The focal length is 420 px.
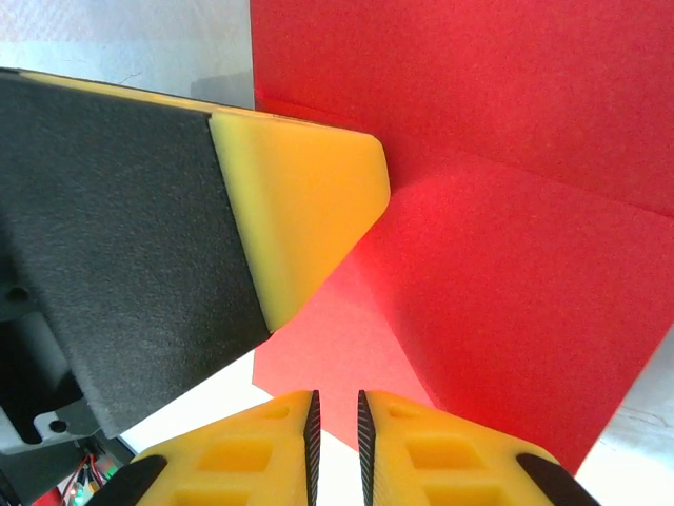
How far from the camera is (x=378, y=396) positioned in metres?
0.083

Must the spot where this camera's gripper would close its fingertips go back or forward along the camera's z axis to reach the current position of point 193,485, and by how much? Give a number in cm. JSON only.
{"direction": "back", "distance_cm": 3.6}

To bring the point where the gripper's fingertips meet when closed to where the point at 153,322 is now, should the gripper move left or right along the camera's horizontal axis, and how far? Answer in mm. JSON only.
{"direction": "left", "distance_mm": 28}

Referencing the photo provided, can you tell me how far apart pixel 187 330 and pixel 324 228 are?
0.028 meters

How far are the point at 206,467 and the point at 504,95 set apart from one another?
3.07 inches

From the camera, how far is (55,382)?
7.7 centimetres

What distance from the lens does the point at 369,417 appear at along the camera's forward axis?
78 millimetres

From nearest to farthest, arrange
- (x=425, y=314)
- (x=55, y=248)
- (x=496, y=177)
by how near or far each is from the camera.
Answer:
1. (x=55, y=248)
2. (x=496, y=177)
3. (x=425, y=314)

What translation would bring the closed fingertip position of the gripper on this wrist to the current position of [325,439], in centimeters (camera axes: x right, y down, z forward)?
(-0.4, 3.1, 5.6)

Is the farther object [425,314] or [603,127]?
[425,314]

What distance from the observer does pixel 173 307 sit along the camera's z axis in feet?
0.202

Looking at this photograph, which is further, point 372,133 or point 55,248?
point 372,133

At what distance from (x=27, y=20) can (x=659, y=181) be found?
0.683 ft

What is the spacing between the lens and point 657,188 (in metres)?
0.063

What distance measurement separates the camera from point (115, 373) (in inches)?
2.47

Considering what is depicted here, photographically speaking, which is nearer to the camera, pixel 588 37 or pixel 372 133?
pixel 588 37

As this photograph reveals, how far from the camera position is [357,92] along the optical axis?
0.087 m

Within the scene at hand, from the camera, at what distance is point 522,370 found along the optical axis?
9.0 cm

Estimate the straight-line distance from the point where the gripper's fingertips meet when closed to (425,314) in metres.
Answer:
0.030

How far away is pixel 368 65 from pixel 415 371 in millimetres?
75

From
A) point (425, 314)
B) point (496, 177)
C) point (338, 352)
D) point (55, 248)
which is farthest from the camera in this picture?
point (338, 352)

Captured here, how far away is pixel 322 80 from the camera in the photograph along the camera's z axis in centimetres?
9.1

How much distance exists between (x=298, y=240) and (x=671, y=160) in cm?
5.7

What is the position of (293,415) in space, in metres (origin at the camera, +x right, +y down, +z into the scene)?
(-0.007, 0.030, 0.076)

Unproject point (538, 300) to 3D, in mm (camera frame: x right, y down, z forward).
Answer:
(41, 9, 81)

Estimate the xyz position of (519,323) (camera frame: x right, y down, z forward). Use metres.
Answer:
(0.039, 0.014, 0.086)

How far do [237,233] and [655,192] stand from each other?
64mm
